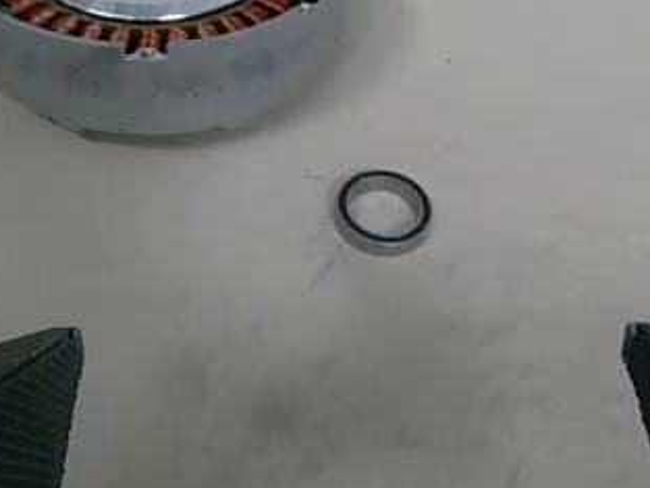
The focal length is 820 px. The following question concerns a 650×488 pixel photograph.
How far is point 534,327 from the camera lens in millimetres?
160

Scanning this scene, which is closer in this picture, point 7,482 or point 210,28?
point 7,482

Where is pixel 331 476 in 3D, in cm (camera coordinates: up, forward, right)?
(-4.0, 13.9, 0.1)

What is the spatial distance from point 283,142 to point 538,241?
59mm

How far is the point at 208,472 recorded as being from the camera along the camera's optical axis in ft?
0.45

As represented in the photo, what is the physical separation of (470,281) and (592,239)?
0.03m

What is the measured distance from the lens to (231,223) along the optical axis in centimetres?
16.9

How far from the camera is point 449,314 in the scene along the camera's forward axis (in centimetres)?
16.1

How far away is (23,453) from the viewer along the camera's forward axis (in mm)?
79

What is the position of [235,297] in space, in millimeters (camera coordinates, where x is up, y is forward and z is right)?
(-10, 158, -17)

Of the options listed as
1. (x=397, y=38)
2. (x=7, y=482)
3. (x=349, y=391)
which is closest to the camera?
(x=7, y=482)

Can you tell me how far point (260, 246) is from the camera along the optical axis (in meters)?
0.17

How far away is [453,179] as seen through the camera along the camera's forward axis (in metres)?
0.18

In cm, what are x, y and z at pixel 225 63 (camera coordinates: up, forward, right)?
(3.7, 17.0, -2.1)

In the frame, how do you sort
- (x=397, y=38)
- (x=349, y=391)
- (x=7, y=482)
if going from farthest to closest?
(x=397, y=38), (x=349, y=391), (x=7, y=482)

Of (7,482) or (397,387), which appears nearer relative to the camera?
(7,482)

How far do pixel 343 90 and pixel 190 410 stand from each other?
90 mm

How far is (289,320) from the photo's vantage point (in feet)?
0.51

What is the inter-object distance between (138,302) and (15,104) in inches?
2.44

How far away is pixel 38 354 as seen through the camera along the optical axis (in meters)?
0.09

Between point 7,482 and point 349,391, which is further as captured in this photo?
point 349,391

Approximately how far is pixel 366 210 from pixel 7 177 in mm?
76

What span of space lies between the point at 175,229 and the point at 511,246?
69 millimetres
